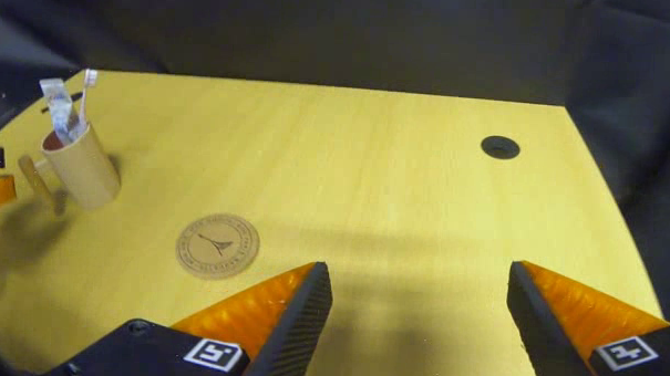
dist the spot at pixel x=148, y=262 to the coaster at x=217, y=246? Reply in plain English. Answer: Close to 8.6 cm.
dist the spot at pixel x=524, y=58 to the spot at pixel x=300, y=141? Reply in plain English. Answer: Close to 36.2 cm.
dist the spot at pixel x=398, y=103 to the spot at pixel x=469, y=96? Reply in plain English. Answer: Close to 12.2 cm.
dist the spot at pixel x=648, y=76 to the spot at pixel x=226, y=21? Reply in plain English. Answer: Close to 70.9 cm.
Between the spot at pixel x=398, y=103 and the coaster at x=217, y=246, which is at greater depth? Reply in plain English. Answer: The spot at pixel x=398, y=103, it's more distant.
Tell me the distance from the camera to the spot at pixel x=648, y=76. Reply in plain English. Answer: 37.3 cm from the camera.
What's the depth to the spot at pixel x=469, y=96? Reply in plain English. Answer: It's roughly 53.6 cm from the lens.
